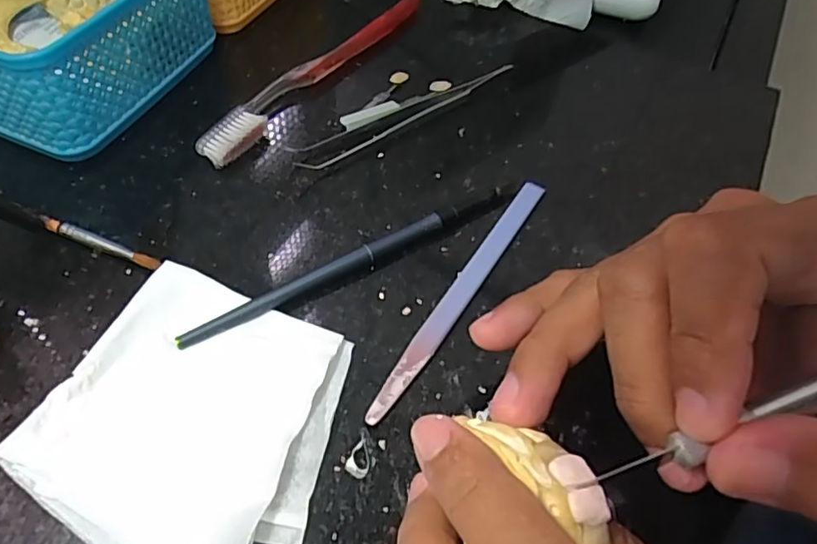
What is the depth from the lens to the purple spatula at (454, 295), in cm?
23.0
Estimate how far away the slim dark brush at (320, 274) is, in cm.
23.7
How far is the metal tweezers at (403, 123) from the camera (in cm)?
29.6
